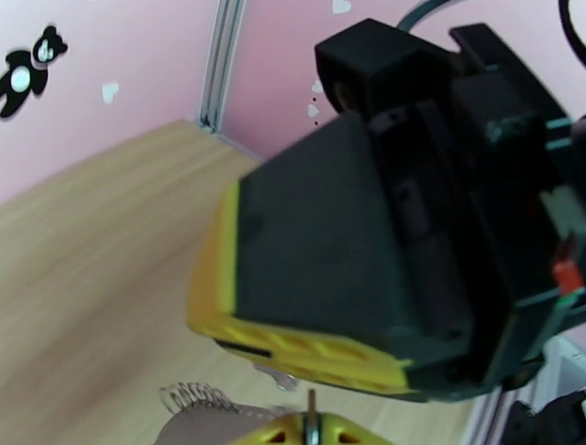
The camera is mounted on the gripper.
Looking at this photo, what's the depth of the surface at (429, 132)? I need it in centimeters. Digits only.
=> 9.5
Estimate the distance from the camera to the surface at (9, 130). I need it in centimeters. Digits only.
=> 44.5
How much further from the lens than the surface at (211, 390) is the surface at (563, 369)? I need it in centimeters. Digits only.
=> 13.3
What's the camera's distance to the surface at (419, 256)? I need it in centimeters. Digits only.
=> 7.7
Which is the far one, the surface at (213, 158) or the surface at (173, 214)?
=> surface at (213, 158)
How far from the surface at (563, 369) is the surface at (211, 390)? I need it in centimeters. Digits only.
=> 55.9
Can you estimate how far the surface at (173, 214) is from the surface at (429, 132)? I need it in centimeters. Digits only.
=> 50.1
